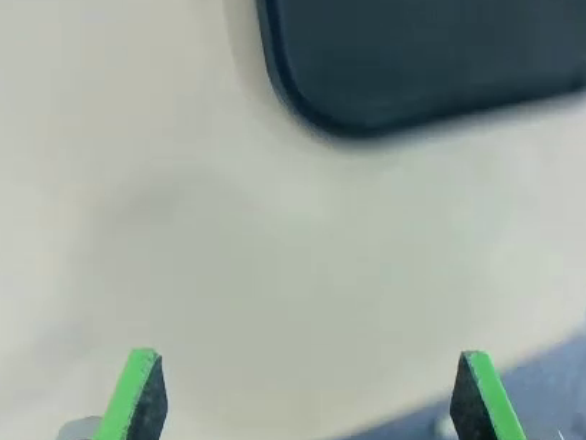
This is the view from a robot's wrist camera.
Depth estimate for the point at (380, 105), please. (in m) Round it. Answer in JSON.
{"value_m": 0.29}
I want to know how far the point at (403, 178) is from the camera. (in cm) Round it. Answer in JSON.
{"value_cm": 32}
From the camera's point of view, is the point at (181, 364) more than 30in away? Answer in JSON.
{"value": false}
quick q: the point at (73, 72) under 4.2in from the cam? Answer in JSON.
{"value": false}
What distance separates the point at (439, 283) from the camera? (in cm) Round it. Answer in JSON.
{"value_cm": 37}
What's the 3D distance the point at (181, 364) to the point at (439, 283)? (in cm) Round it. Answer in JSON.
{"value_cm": 19}
